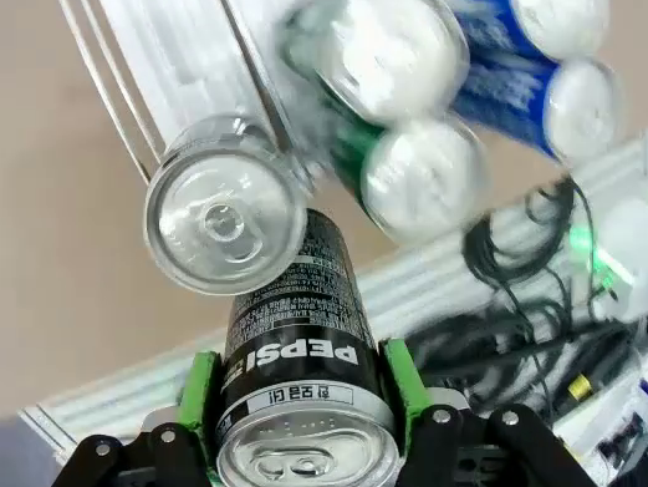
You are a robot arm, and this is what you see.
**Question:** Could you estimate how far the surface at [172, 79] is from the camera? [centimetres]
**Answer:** 24.4 centimetres.

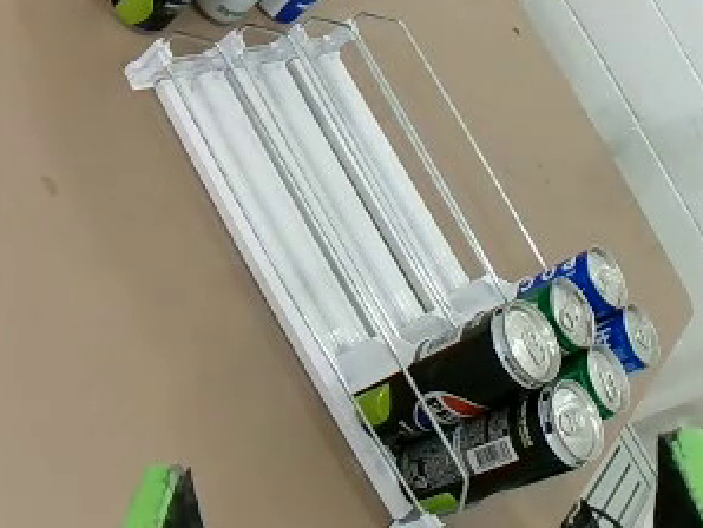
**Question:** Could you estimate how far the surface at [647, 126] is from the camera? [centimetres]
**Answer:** 202.2 centimetres.

